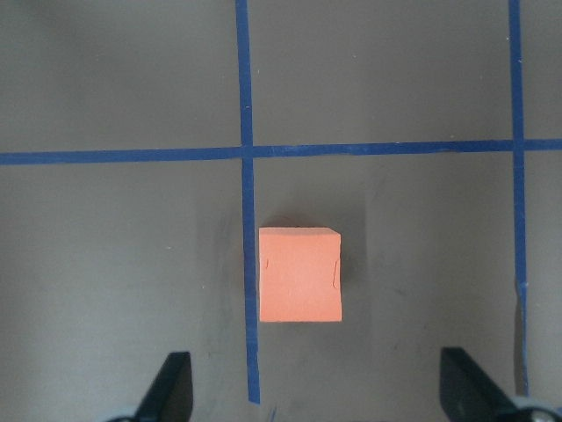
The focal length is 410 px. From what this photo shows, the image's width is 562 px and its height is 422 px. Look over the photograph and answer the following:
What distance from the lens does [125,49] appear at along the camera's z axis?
0.335 meters

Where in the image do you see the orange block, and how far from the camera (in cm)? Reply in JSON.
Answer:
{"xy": [299, 275], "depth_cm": 28.7}

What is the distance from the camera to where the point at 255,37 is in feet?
1.109

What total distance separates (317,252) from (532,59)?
25.5cm

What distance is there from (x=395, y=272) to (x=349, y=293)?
4.4 centimetres

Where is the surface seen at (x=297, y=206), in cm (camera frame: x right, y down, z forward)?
(1.3, -0.5, 34.5)

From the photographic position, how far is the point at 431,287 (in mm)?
351

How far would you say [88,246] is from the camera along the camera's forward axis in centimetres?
34.0

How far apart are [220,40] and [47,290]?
0.253 metres

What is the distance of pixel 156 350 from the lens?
34.5 centimetres

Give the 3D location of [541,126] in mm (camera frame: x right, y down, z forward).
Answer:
(223, -74, 350)

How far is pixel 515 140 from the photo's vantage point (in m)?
0.350

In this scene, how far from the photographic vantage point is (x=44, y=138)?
13.20 inches

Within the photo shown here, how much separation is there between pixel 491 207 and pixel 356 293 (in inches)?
5.40

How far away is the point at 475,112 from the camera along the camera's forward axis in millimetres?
347
